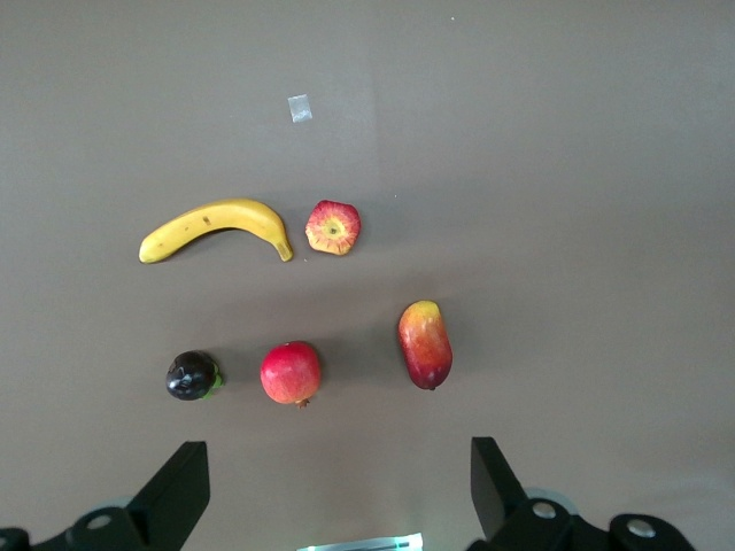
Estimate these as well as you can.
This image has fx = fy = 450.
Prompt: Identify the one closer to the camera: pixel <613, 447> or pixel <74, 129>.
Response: pixel <74, 129>

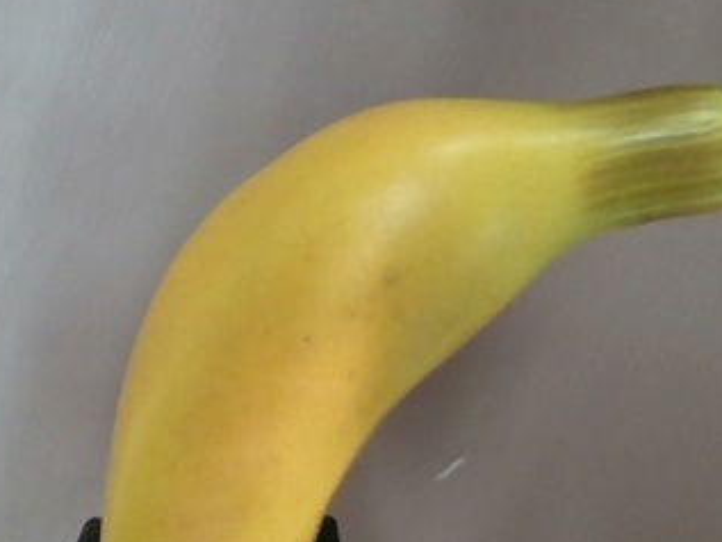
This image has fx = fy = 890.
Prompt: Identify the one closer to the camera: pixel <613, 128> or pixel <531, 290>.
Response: pixel <613, 128>

